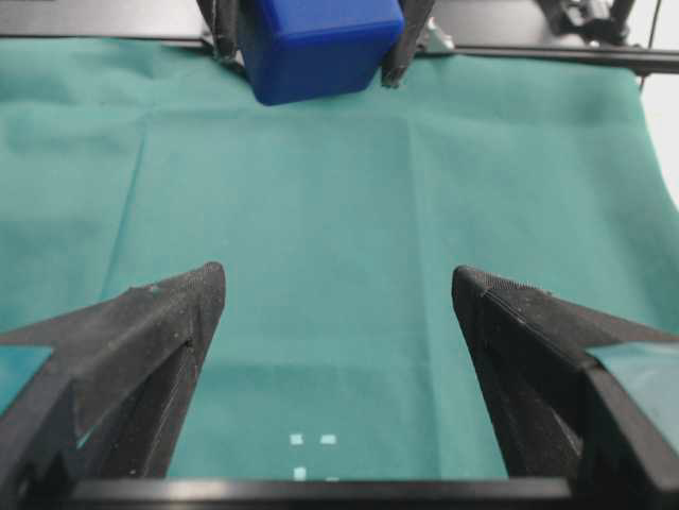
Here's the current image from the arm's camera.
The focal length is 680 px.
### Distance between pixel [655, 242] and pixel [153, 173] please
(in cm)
about 41.2 cm

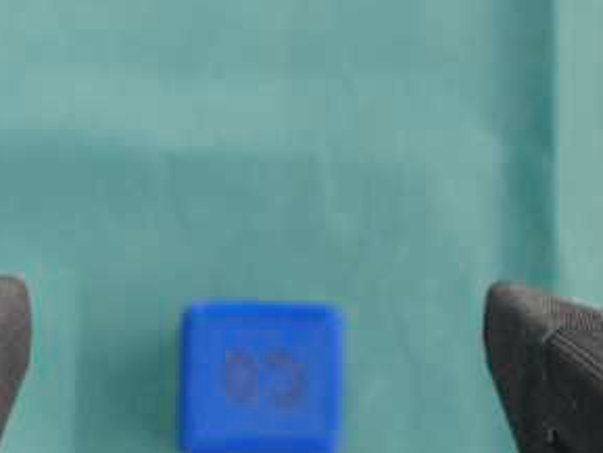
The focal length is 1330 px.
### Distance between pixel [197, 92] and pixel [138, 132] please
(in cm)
about 2.0 cm

